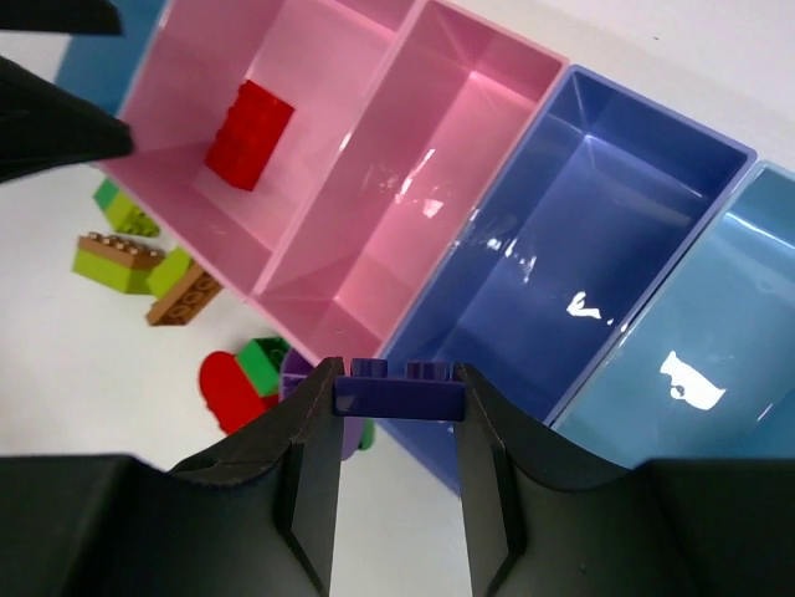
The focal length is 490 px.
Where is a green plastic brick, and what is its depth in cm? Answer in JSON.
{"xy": [261, 357], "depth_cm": 29.6}
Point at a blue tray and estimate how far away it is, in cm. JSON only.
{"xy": [697, 382], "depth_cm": 22.7}
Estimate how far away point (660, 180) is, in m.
0.232
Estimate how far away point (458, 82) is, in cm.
26.8
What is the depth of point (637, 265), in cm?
23.7
